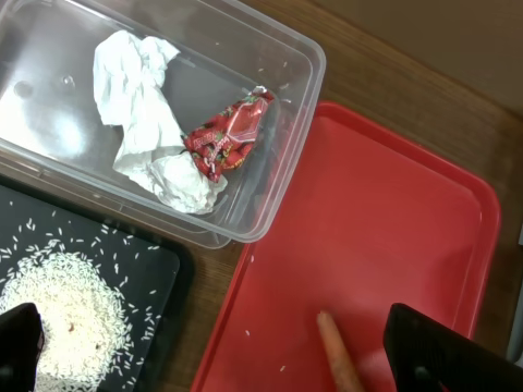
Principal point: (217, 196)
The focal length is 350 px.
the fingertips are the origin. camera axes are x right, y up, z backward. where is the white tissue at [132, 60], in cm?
-7.9, 16.3, -23.9
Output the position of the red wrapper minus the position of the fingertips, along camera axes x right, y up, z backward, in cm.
0.4, 8.7, -25.9
